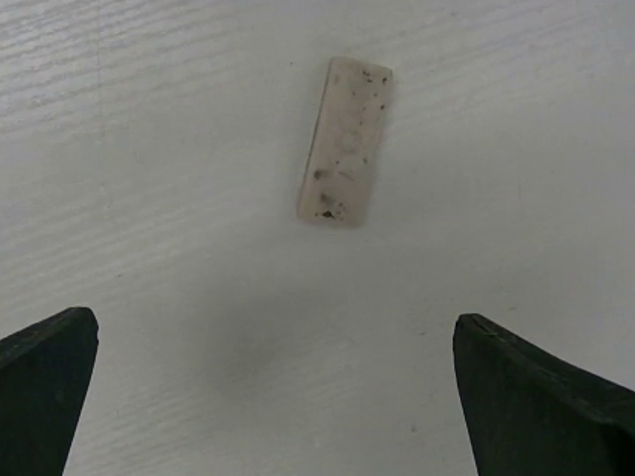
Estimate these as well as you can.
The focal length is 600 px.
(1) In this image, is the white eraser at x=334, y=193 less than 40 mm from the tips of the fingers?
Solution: no
